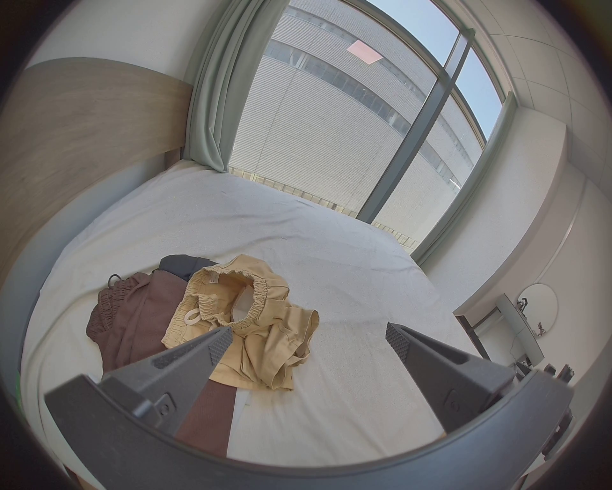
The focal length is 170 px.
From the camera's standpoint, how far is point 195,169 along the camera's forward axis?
0.794 metres

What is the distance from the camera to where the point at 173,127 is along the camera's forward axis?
61.6 cm

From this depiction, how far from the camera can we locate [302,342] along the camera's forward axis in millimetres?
301

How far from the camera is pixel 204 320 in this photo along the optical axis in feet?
0.831

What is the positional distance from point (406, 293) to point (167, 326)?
98.2cm

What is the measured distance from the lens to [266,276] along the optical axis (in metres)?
0.323

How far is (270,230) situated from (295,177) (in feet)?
2.445

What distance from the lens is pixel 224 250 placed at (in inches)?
18.83

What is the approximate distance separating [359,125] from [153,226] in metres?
1.424

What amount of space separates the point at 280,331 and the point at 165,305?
0.230 m

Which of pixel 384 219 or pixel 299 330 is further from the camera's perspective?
pixel 384 219

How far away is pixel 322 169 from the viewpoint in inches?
49.51

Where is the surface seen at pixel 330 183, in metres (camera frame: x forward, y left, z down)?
(1.354, -0.217, -0.527)

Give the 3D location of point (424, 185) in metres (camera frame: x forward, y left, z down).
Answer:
(1.407, -1.226, -0.613)

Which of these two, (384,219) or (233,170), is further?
(384,219)

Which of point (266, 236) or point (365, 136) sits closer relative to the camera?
point (266, 236)

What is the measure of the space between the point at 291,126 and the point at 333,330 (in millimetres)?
1231

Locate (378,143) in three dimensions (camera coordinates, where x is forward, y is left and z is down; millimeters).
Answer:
(1196, -626, -867)

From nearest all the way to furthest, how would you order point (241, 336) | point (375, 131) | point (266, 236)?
point (241, 336), point (266, 236), point (375, 131)

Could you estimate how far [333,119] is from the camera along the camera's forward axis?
1019 millimetres

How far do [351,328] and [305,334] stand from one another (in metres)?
0.217

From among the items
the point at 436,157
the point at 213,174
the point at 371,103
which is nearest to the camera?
the point at 213,174

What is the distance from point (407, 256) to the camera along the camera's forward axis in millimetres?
1312
